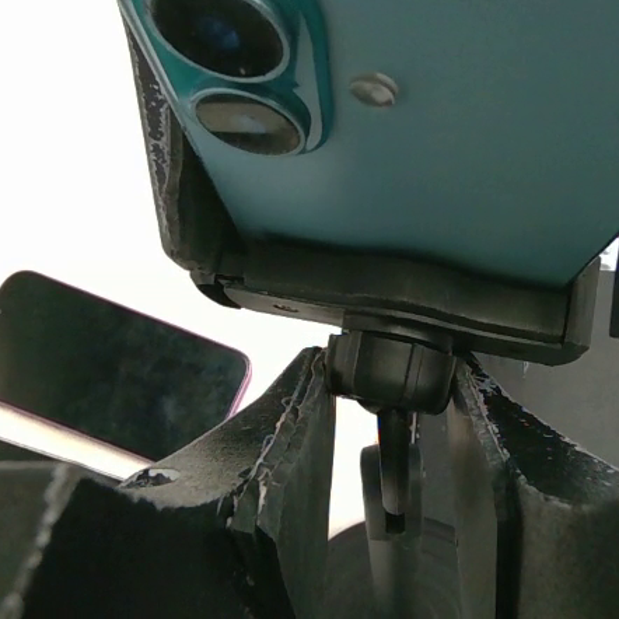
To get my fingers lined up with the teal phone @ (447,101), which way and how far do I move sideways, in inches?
Right by 0.3 inches
